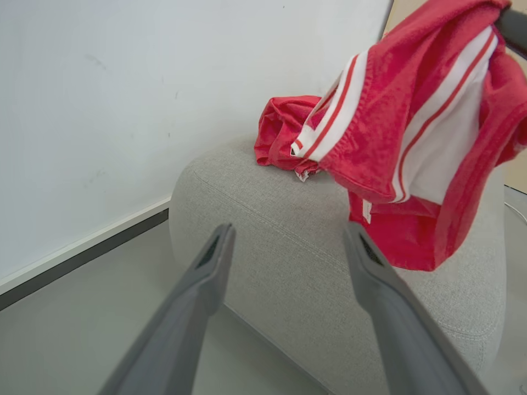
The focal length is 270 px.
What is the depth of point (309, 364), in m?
0.427
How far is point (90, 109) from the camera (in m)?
0.495
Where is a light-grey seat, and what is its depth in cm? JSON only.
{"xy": [290, 297], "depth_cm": 38.0}
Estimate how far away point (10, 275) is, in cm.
51.0
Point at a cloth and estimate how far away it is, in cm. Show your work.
Pixel: (285, 113)
Edges: (285, 169), (287, 98)
Size in pixels = √((287 - 285)² + (169 - 98)²) = 71 px
True size ≈ 10.8 cm
Distance = focal length × true size / size in pixels = 270 × 10.8 / 71 = 41.1 cm
